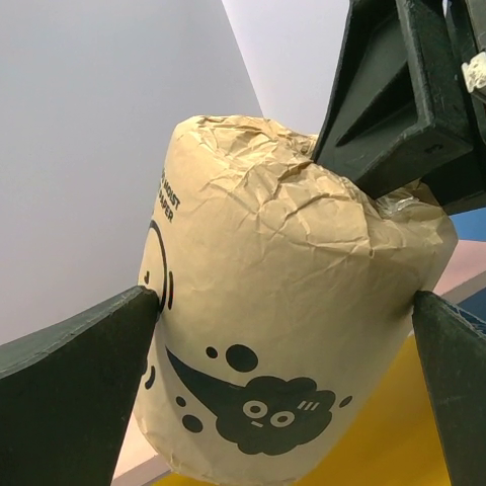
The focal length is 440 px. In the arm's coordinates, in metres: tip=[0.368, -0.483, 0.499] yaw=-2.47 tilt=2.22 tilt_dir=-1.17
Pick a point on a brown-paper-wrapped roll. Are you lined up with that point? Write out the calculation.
Brown-paper-wrapped roll: pixel (289, 263)
Spot straight below the gripper: (282, 298)
Error right in the image ~ 0.010 m
Error up in the image ~ -0.032 m (measured parallel to the ground, though from here the point appears above the landing spot)
Image right, in the arm's axes = (cos(yaw), sin(yaw)) = (cos(-2.47), sin(-2.47)) = (-0.783, -0.622)
Image up, in the arm's axes = (-sin(yaw), cos(yaw)) = (0.622, -0.783)
Move = error right * image right + error up * image up = 0.010 * (-0.783, -0.622) + (-0.032) * (0.622, -0.783) = (-0.028, 0.019) m
Target = tip + move = (0.368, -0.483) + (-0.028, 0.019) = (0.340, -0.464) m
Distance to move = sqrt((-0.028)**2 + 0.019**2) = 0.034 m
Lined up (within 0.02 m)? 0.034 >= 0.02, so no
